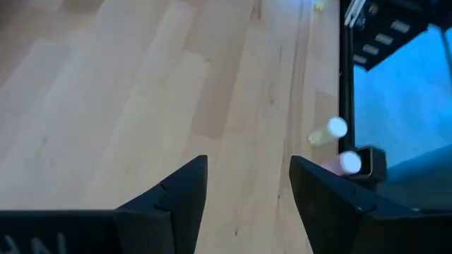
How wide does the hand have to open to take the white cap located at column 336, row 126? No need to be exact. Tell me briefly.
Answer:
Around 3 centimetres across.
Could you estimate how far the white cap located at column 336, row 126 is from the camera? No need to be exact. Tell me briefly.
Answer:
About 31 centimetres from the camera.
